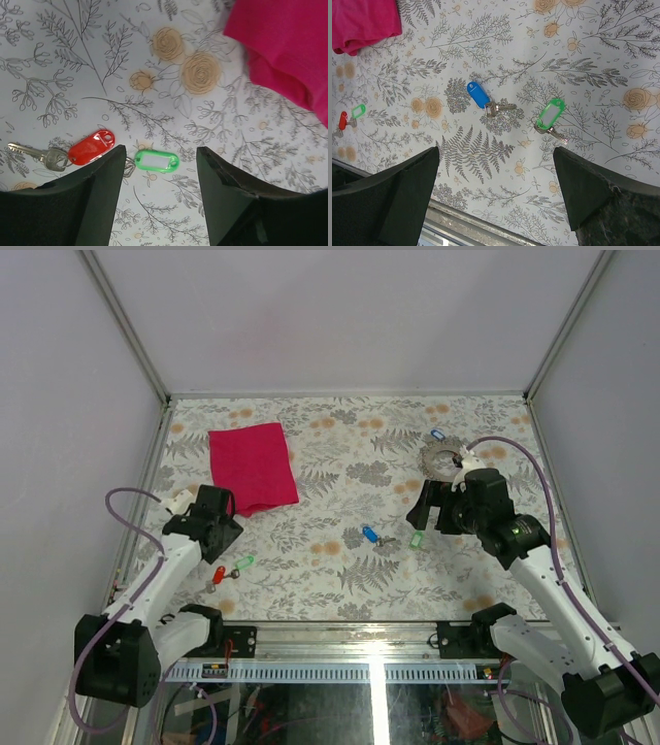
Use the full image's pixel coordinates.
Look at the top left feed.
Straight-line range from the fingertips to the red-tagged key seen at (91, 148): 8.1 cm.
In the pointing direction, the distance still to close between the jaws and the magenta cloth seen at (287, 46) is 7.1 cm.
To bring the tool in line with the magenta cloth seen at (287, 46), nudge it right.
